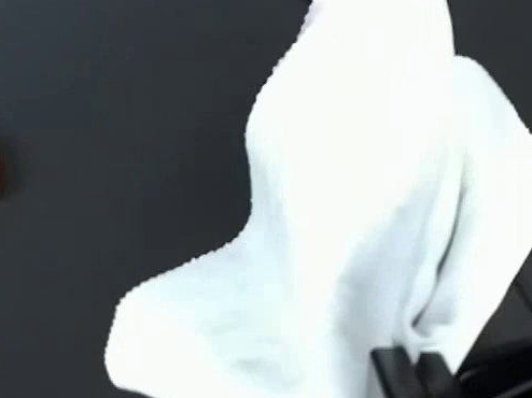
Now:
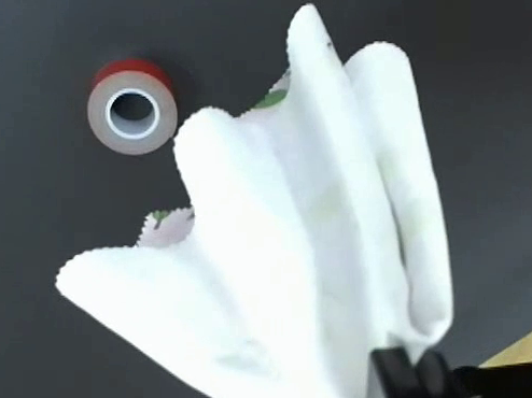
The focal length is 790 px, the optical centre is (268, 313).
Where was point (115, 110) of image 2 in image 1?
out of view
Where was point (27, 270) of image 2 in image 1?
out of view
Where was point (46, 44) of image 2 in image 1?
out of view
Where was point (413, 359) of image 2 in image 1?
on the gripper
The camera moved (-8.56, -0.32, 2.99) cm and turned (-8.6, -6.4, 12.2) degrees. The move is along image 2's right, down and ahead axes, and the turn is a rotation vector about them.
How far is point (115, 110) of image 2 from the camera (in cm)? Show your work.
In image 1: out of view, so can't triangulate
Depth ≈ 47.7 cm
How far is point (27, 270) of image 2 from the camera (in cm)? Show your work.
In image 1: out of view, so can't triangulate
Depth ≈ 54.8 cm
